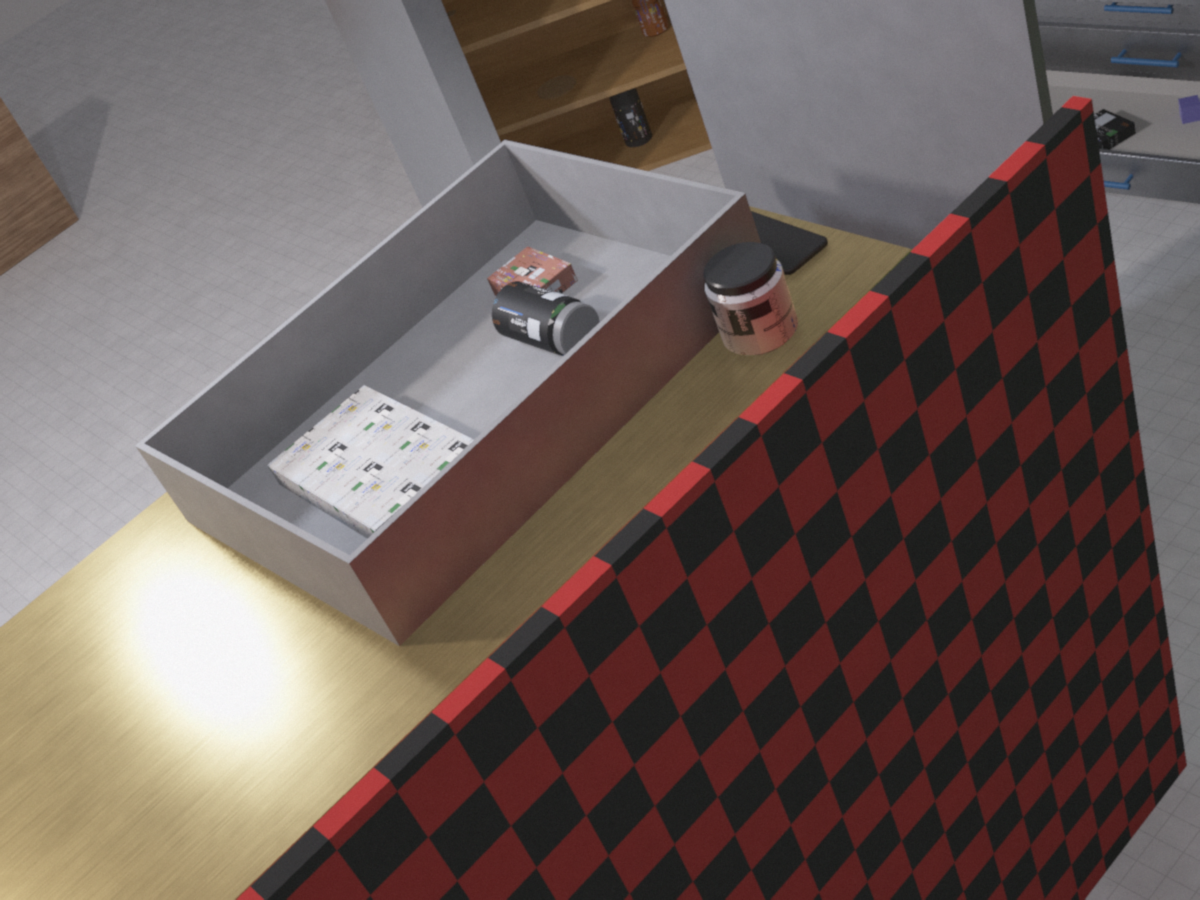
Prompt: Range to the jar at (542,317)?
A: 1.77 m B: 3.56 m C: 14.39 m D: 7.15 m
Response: A

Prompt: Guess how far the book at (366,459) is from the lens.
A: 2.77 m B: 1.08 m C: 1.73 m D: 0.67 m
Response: C

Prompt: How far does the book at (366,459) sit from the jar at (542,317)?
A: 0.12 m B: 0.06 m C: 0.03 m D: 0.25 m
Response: D

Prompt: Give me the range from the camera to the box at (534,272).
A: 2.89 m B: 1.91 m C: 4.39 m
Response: B

